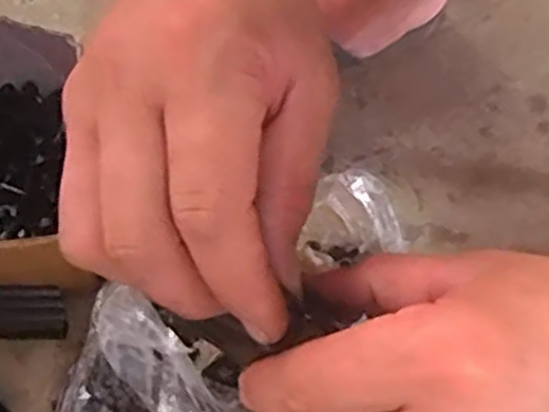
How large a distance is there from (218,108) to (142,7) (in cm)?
3.9

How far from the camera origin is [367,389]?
0.21 metres

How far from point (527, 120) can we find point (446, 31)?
0.09 m

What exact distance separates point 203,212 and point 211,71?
3.7cm

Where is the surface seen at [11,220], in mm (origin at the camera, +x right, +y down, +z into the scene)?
(-173, 9, 504)

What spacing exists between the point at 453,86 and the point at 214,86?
1.392 ft

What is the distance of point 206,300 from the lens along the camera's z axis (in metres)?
0.23

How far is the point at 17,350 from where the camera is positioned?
47.5cm

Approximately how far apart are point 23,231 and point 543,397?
1.255ft

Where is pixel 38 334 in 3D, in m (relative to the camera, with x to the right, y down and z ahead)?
(-0.146, 0.079, 0.475)

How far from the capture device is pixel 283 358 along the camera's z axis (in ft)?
0.77

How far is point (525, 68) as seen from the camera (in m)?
0.61

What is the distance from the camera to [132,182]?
214 millimetres

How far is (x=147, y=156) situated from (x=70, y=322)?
0.967 feet

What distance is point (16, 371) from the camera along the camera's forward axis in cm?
47.2

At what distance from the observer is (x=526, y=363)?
197 mm

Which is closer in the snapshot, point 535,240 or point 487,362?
point 487,362

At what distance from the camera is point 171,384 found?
44.0 centimetres

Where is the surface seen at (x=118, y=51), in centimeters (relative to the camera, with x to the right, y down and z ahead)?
(-4.3, -4.3, 21.4)
